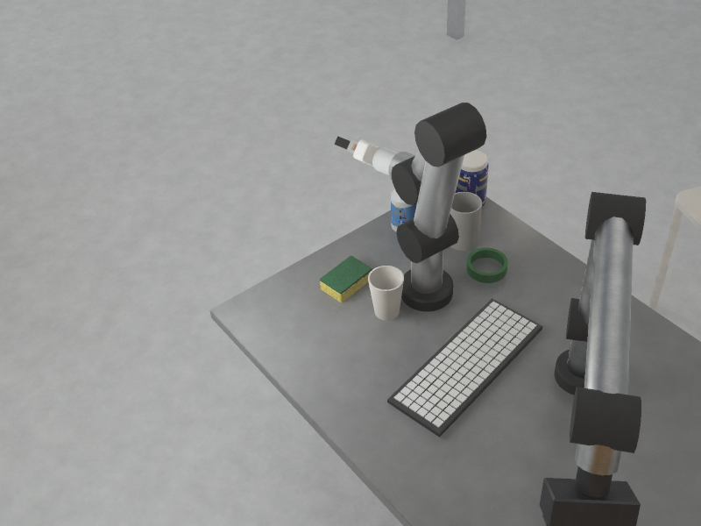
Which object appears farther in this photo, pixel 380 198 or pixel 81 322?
pixel 380 198

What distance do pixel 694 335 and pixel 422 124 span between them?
5.321ft

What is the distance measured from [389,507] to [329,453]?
0.948m

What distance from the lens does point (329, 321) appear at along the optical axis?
190.0 centimetres

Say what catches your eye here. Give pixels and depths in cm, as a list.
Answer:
- keyboard [464, 366]: 176.9 cm

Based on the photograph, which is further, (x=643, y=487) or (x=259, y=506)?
(x=259, y=506)

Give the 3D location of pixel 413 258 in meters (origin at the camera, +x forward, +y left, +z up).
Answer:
(1.817, -0.131, 0.010)

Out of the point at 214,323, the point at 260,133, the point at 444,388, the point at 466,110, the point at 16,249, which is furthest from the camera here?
the point at 260,133

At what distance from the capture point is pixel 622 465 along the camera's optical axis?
1.602 metres

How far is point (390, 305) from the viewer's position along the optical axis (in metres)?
1.853

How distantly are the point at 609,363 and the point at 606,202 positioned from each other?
305mm

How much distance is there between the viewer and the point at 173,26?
441.2 cm

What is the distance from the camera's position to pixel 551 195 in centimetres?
330.2

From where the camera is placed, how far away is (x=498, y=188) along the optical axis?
334.8cm

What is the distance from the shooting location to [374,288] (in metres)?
1.823

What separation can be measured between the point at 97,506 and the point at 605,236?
168.6 cm

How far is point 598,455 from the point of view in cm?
119.3

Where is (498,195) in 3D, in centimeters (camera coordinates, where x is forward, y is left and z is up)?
(331.8, -56.3, 25.6)
